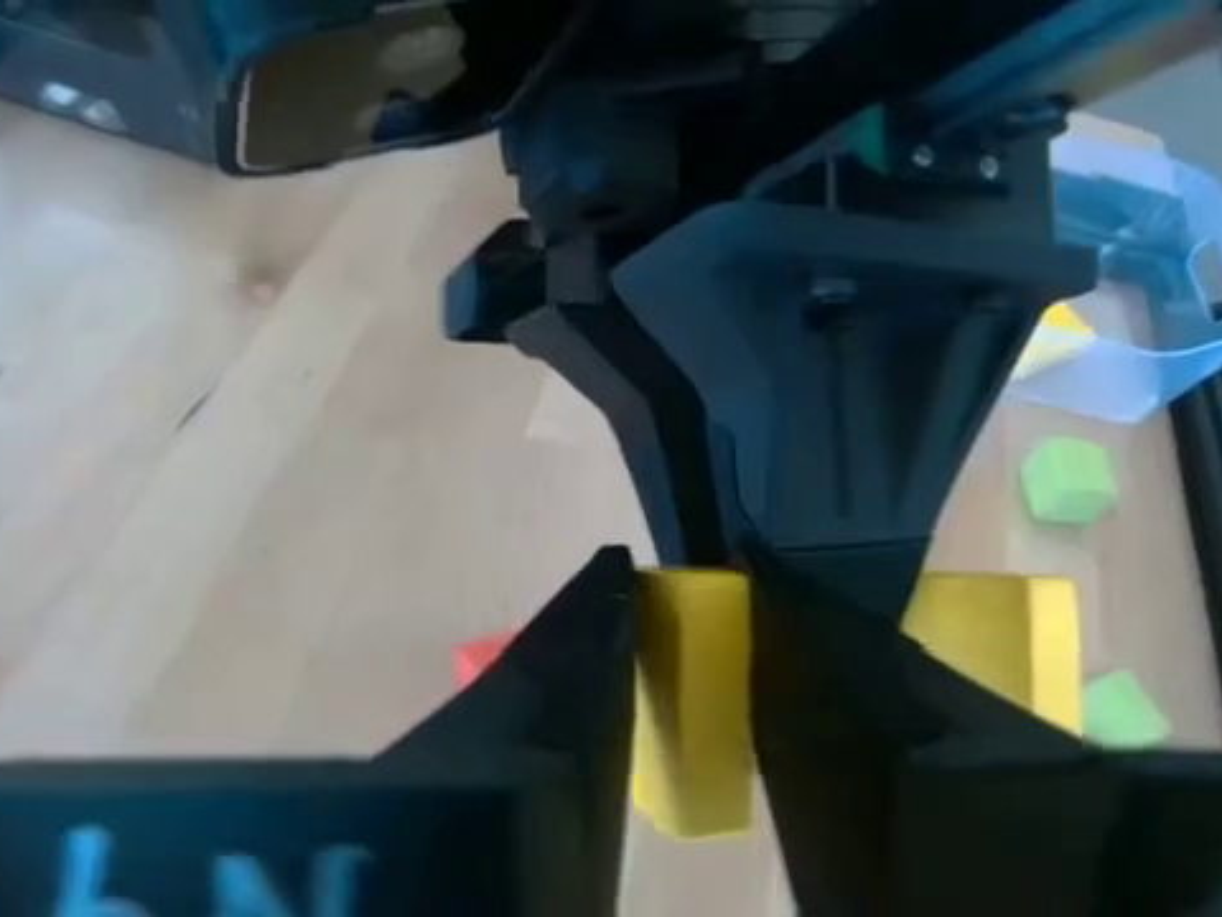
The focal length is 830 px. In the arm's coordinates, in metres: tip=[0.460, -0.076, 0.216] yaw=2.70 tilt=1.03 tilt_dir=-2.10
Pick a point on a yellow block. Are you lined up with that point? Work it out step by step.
Yellow block: pixel (696, 752)
Going straight down, the gripper lands at: (689, 598)
Gap right in the picture ≈ 0.000 m
Gap up in the picture ≈ -0.019 m
Picture right, in the arm's axes = (cos(yaw), sin(yaw)) = (cos(2.70), sin(2.70)) = (-0.904, 0.427)
Picture up, in the arm's axes = (-sin(yaw), cos(yaw)) = (-0.427, -0.904)
Move = gap right · picture right + gap up · picture up = 0.000 · (-0.904, 0.427) + (-0.019) · (-0.427, -0.904) = (0.008, 0.017) m
Target = tip + move = (0.460, -0.076) + (0.008, 0.017) = (0.468, -0.059) m
Length of the move = √(0.008² + 0.017²) = 0.019 m
Lined up (within 0.02 m)? 0.019 < 0.02, so yes
